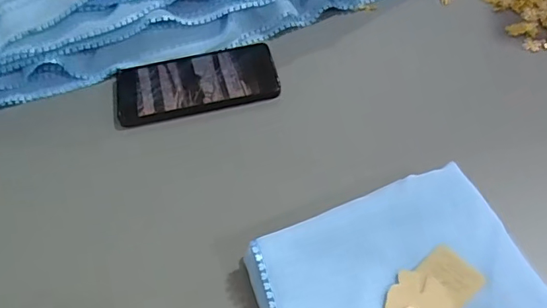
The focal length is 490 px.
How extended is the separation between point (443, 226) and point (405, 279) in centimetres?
5.1

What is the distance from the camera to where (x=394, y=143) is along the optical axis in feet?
1.88

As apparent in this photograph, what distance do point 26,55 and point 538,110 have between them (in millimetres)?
526

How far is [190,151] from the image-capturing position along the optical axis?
471mm

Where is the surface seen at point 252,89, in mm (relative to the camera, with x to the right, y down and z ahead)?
(-21, -66, 505)

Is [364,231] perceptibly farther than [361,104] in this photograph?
No

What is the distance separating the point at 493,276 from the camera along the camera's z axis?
350 mm

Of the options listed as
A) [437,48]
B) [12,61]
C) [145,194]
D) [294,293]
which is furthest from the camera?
[437,48]

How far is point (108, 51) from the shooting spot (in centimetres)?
54.2

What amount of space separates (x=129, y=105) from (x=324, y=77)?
0.757 feet

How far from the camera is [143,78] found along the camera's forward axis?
0.52m

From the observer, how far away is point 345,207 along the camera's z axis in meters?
0.38

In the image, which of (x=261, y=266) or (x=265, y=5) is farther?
(x=265, y=5)

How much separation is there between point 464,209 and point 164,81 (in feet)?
1.04

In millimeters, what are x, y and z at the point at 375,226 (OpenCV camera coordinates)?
(77, 55, 374)

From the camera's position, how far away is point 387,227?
0.37 metres

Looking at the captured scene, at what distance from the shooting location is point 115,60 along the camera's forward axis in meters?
0.54

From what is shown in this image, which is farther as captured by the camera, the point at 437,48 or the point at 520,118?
the point at 437,48

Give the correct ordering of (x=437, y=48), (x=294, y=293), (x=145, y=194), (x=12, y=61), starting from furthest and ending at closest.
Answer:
1. (x=437, y=48)
2. (x=12, y=61)
3. (x=145, y=194)
4. (x=294, y=293)

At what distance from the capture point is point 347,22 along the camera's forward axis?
606mm

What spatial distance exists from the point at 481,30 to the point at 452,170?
0.780 feet

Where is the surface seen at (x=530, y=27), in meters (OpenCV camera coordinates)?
(0.276, -0.136, 0.533)

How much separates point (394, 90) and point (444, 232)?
0.817 feet
